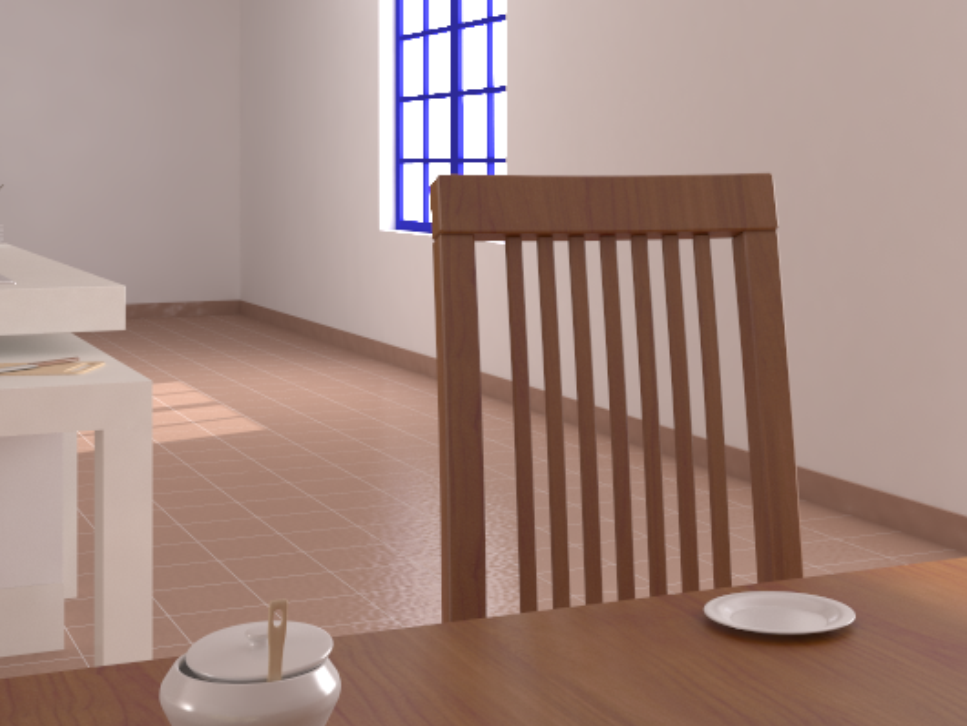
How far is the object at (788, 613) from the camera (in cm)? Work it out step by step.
Endpoints: (704, 613), (854, 613)
True size ≈ 10.8 cm
Apparent size = 854 - 704 = 150 px
Focal length ≈ 1620 px
Distance = focal length × true size / apparent size = 1620 × 10.8 / 150 = 116.6 cm
